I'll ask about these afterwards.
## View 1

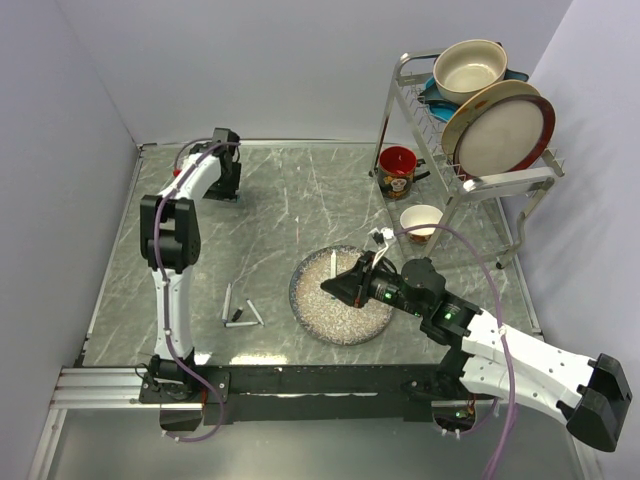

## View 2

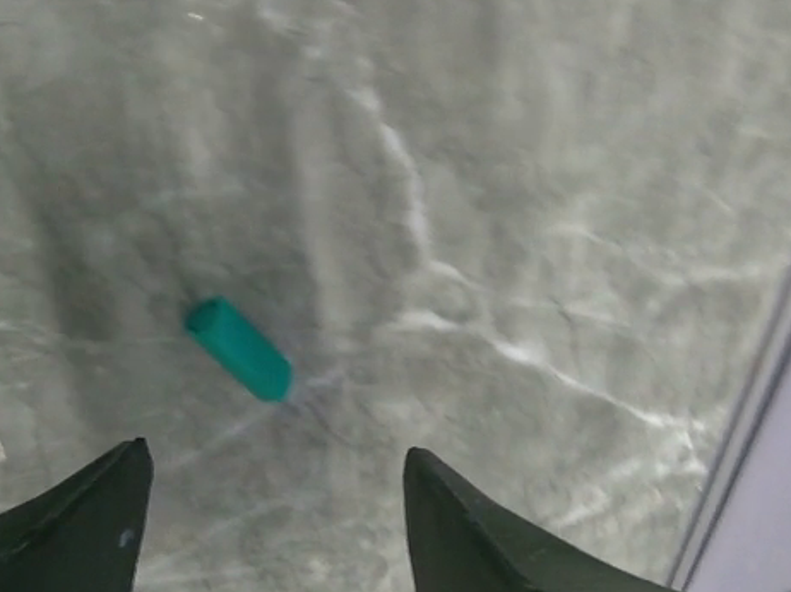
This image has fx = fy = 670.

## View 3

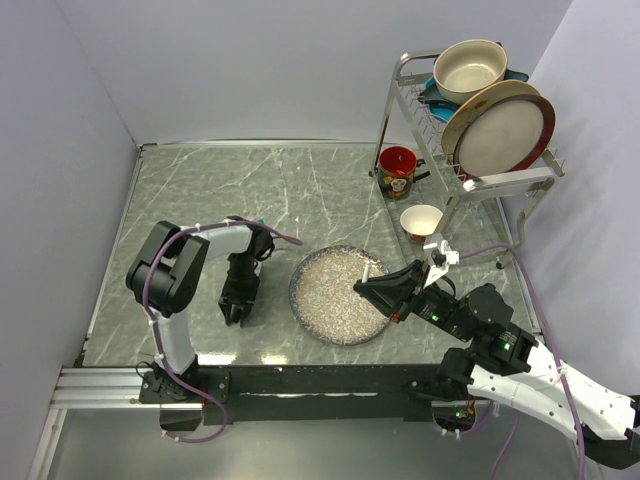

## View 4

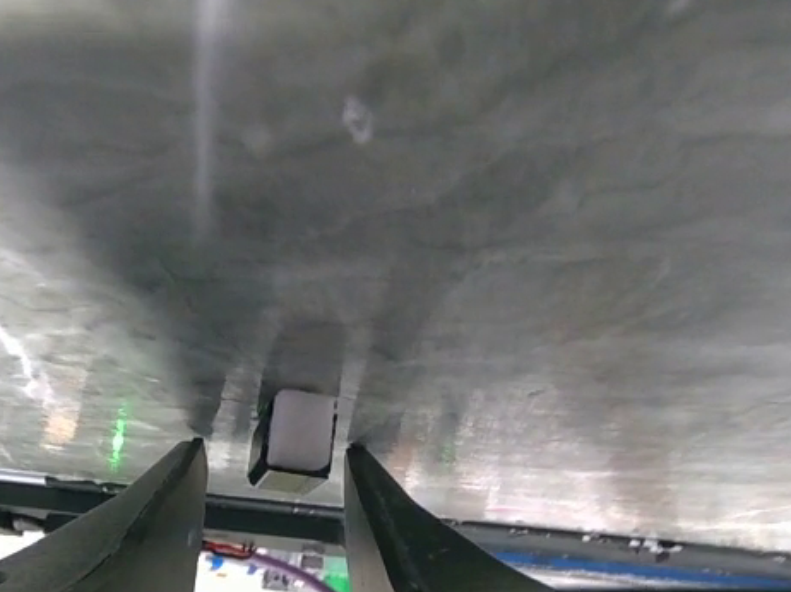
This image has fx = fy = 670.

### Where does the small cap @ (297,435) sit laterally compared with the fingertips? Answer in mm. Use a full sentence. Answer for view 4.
The off-center distance of the small cap @ (297,435) from the gripper centerline is 5 millimeters right.

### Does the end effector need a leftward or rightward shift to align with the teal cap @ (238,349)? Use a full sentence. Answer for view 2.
The teal cap @ (238,349) is positioned to the gripper's left.

